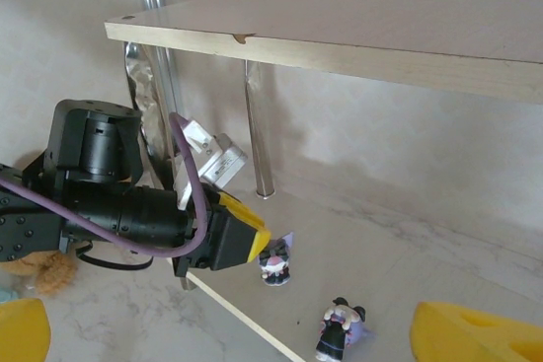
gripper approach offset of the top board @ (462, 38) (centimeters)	11.7
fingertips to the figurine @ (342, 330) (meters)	0.285
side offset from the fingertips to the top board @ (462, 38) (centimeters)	right 10.6
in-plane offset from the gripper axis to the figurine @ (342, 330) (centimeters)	right 9.8 and down 19.7
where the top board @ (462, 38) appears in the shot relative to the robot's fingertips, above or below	above
